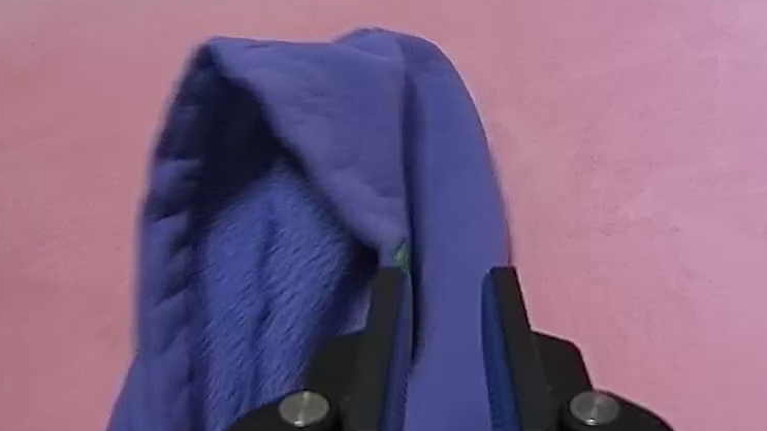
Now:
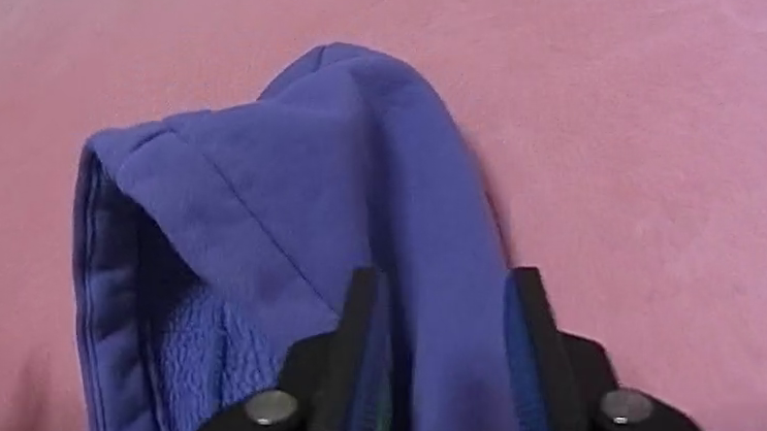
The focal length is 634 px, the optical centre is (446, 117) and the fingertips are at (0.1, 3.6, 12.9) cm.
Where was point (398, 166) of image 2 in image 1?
[423, 119]
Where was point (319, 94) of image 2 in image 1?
[374, 47]
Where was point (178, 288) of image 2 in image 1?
[234, 185]
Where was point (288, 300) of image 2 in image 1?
[349, 175]
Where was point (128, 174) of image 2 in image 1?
[242, 63]
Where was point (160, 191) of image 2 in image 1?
[263, 81]
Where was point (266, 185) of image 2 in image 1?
[337, 96]
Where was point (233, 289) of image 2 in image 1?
[313, 157]
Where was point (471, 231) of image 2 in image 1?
[472, 169]
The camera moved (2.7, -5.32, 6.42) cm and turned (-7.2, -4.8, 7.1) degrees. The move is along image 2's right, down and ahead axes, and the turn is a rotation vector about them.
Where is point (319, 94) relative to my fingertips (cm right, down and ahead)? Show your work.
In image 1: (374, 47)
Lens distortion: small
Corrected for the turn = (374, 47) rotated by (7.2, 4.8, -7.1) degrees = (413, -28)
Parallax in y = -28 − 94 = -122 px
Pixels from centre = -28 − 117 = -145 px
Depth = (focal length × move down − pixels from centre × move ahead) / parallax = (634 × (-5.32) − (-145) × 6.42) / (-122) = (-3372.88 − (-930.9)) / (-122) = -2441.98 / (-122) = 20.0 cm
Right of the camera = (x − centre x) × depth / focal length = (319 − 446) × 20.0 / 634 = -4.0 cm
Down from the camera = (y − centre y) × depth / focal length = (94 − 117) × 20.0 / 634 = -0.7 cm
Offset = (right, down, depth) − fingertips = (-4.0, -0.7, 20.0) − (0.1, 3.6, 12.9) = (-4.1, -4.3, 7.1) cm
If I closed now, would that point be between the fingertips? no
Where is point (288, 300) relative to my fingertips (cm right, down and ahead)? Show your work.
In image 1: (349, 175)
Lens distortion: small
Corrected for the turn = (349, 175) rotated by (7.2, 4.8, -7.1) degrees = (406, 103)
Parallax in y = 103 − 300 = -197 px
Pixels from centre = 103 − 117 = -14 px
Depth = (focal length × move down − pixels from centre × move ahead) / parallax = (634 × (-5.32) − (-14) × 6.42) / (-197) = (-3372.88 − (-89.88)) / (-197) = -3283 / (-197) = 16.7 cm
Right of the camera ≈ -4.4 cm
Down from the camera ≈ 5.1 cm
Offset = (right, down, depth) − fingertips = (-4.4, 5.1, 16.7) − (0.1, 3.6, 12.9) = (-4.5, 1.5, 3.8) cm
If I closed now, would that point be between the fingertips? no
